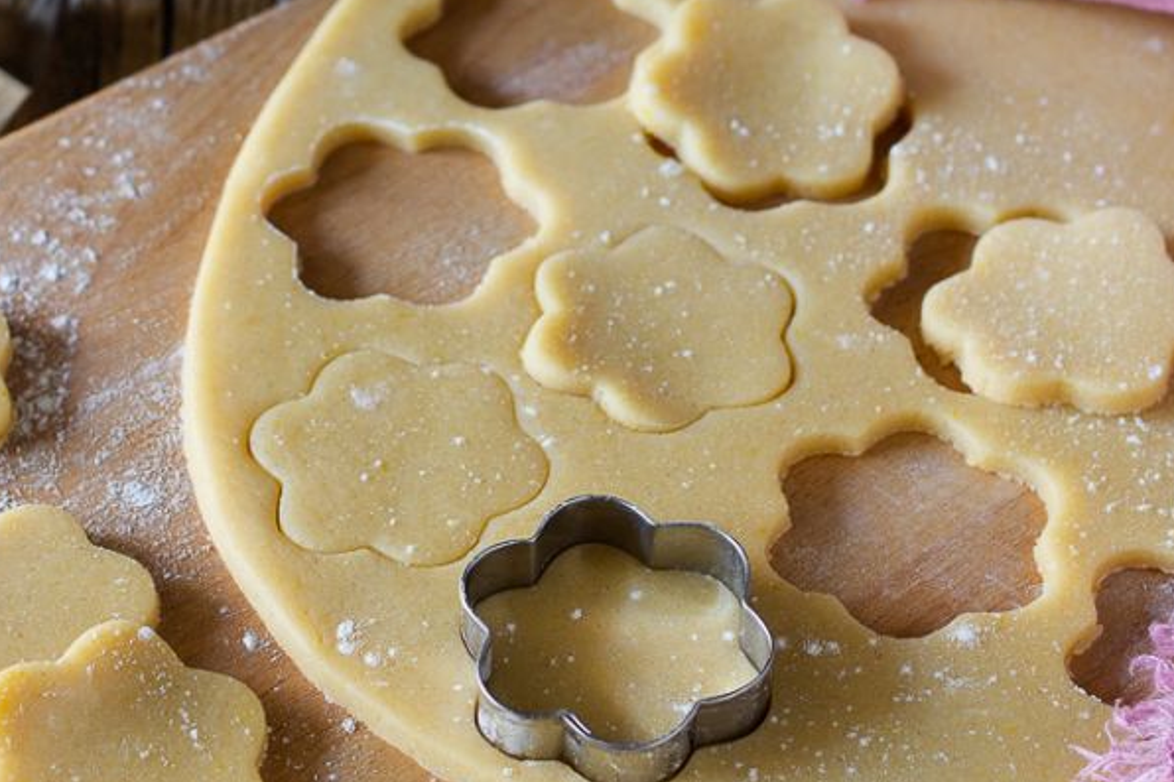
Query: Looking at this photo, what's the depth of the flower-shaped cookie cutter at column 652, row 554?
Result: 723 millimetres
Query: Can you tell how far the spot at column 580, row 402 is from the camera?
Result: 750 millimetres
Query: Does the spot at column 129, row 24 fall at a range of less than 500 millimetres from the camera? True or false?
Result: false
Query: Next, the distance between the spot at column 716, row 89 and the flower-shaped cookie cutter at column 652, row 554.
Result: 124 millimetres
Query: How far away does the spot at column 682, row 568 sit from the point where this was shot?
Result: 726 millimetres
Query: Find the distance between the spot at column 716, row 89 and the camera.
Result: 803 millimetres
